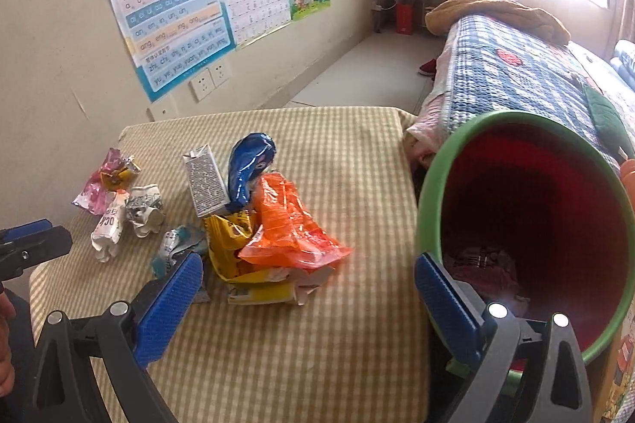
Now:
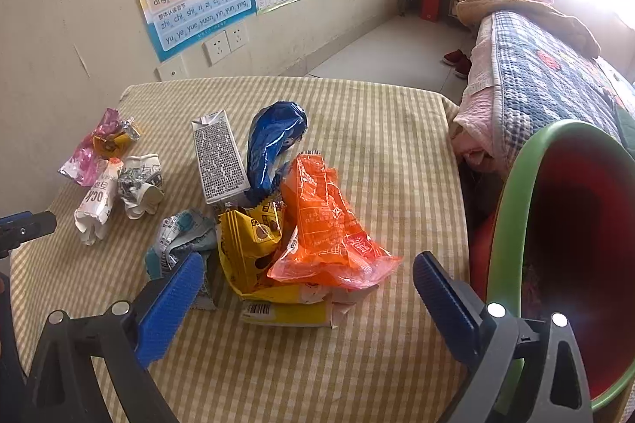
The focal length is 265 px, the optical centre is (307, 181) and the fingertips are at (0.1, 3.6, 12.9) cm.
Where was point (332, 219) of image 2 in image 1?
[287, 218]
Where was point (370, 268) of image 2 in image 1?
[321, 253]
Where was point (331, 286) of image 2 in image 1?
[291, 267]
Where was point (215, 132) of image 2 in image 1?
[201, 162]
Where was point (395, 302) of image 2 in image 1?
[354, 285]
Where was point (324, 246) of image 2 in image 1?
[280, 236]
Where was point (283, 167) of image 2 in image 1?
[254, 185]
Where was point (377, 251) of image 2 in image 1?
[331, 242]
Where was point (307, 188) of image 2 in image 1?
[269, 197]
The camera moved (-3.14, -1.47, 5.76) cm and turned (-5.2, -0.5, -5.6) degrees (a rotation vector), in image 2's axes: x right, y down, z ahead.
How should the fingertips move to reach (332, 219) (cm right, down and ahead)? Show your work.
Match in image 1: (287, 218)
Lens distortion: small
With the camera's turn undone = (287, 218) rotated by (5.2, 0.5, 5.6) degrees = (287, 192)
Parallax in x = 287 - 332 = -45 px
Pixels from centre = 287 - 307 = -20 px
Depth = (focal length * move right - pixels from centre * move ahead) / parallax = (265 * (-3.14) - (-20) * 5.76) / (-45) = (-832.1 - (-115.2)) / (-45) = -716.9 / (-45) = 15.9 cm
Right of the camera = (x - centre x) * depth / focal length = (332 - 307) * 15.9 / 265 = 1.5 cm
Down from the camera = (y - centre y) * depth / focal length = (219 - 181) * 15.9 / 265 = 2.3 cm
Offset = (right, down, depth) - fingertips = (1.5, 2.3, 15.9) - (0.1, 3.6, 12.9) = (1.4, -1.3, 3.0) cm
Between the fingers? no
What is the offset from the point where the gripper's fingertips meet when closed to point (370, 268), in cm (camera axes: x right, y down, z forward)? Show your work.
Match in image 1: (321, 253)
Lens distortion: too large to triangulate
Depth ~ 15.5 cm
Right of the camera ~ 3.9 cm
Down from the camera ~ 5.4 cm
Offset = (right, down, depth) - fingertips = (3.9, 5.4, 15.5) - (0.1, 3.6, 12.9) = (3.8, 1.8, 2.6) cm
Between the fingers? no
